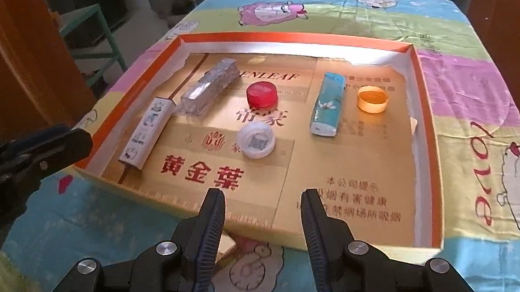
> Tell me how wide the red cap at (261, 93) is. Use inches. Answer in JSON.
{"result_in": 1.2}
